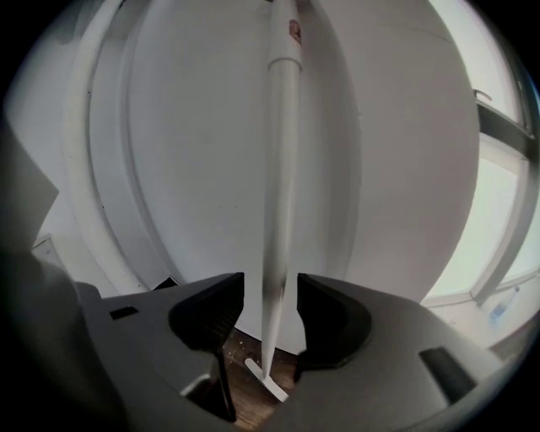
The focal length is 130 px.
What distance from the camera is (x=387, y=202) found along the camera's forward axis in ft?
0.218

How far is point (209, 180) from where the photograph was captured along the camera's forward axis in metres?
0.138

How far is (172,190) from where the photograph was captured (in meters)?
0.198

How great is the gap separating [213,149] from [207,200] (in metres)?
0.066

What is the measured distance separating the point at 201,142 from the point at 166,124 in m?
0.106

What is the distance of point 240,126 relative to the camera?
0.096 m

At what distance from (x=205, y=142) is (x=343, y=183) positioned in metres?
0.139

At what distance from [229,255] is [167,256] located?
479mm

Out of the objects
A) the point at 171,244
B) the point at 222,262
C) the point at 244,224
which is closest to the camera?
the point at 244,224

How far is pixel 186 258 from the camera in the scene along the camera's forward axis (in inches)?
12.26

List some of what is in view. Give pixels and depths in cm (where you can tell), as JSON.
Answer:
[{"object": "broom", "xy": [280, 170]}, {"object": "white wall", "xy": [186, 170], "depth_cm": 15.2}]

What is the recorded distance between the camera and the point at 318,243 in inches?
4.12

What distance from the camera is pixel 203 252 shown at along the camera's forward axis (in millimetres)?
232

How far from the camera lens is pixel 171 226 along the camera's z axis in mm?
276

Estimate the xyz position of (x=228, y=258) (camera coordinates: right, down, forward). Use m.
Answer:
(-0.067, 0.071, 0.189)

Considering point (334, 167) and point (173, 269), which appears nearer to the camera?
point (334, 167)

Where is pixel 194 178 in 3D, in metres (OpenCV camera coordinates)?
(-0.101, -0.046, 0.151)

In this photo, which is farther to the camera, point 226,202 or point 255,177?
point 226,202
